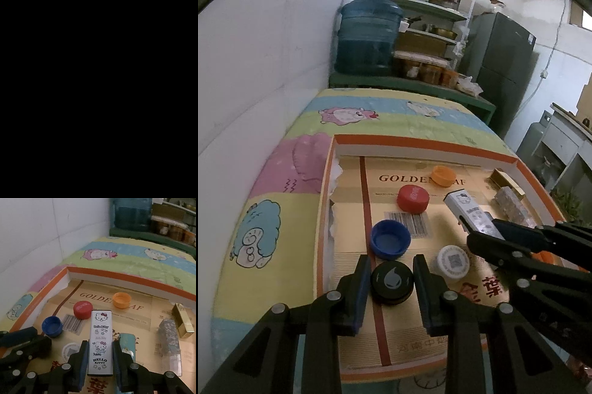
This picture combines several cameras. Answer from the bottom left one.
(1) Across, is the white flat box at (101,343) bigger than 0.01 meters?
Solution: Yes
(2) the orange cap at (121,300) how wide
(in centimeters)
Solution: 3.1 centimeters
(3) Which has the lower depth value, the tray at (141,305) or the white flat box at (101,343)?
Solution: The white flat box
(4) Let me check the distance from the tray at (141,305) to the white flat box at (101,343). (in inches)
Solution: 4.4 inches
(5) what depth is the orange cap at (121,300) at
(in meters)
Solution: 0.192 meters
